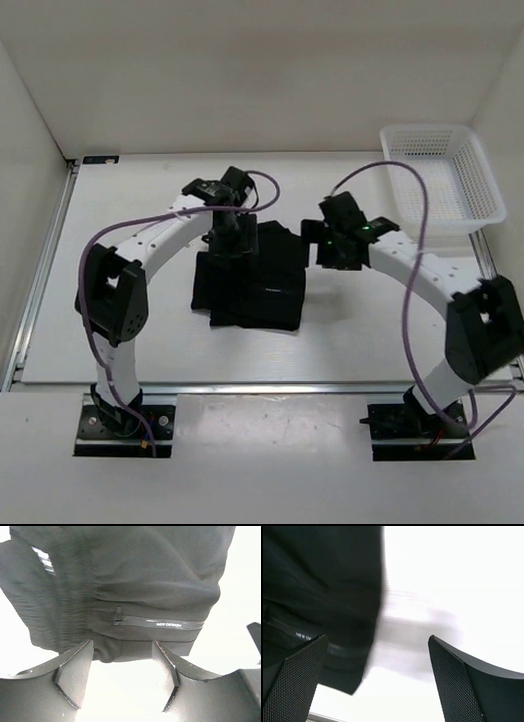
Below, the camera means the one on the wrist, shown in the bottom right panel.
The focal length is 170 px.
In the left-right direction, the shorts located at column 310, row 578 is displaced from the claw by 89 millimetres left.
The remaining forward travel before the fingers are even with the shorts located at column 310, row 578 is 97 millimetres.
